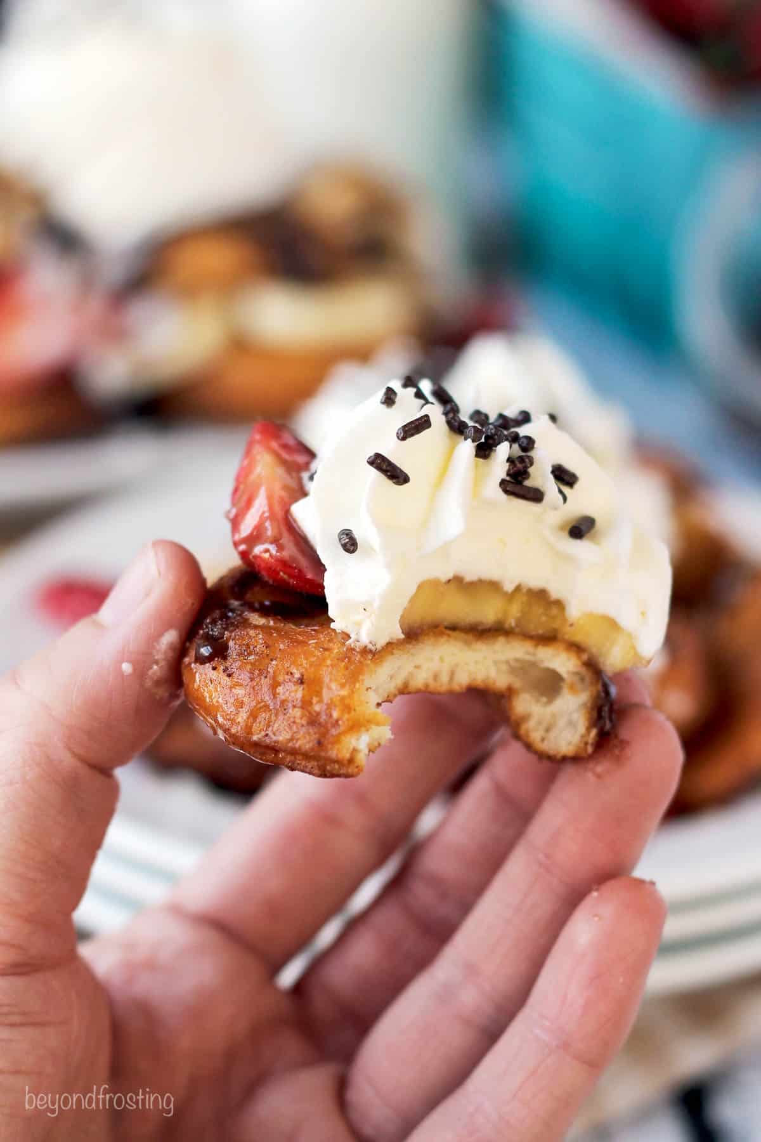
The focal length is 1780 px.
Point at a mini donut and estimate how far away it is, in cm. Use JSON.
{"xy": [347, 684], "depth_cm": 24.2}
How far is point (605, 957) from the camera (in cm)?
25.0
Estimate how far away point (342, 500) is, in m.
0.25
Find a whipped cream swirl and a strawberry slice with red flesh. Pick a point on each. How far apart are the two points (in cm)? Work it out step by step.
Whipped cream swirl: pixel (474, 521), depth ≈ 24.9 cm
Strawberry slice with red flesh: pixel (273, 509), depth ≈ 25.3 cm
Gap in the image plane ≈ 2.8 cm
Depth gap = 25.3 − 24.9 = 0.4 cm
Distance = √(gap in the image plane² + depth gap²) = √(2.8² + 0.4²) = 2.8 cm
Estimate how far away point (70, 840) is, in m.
0.25
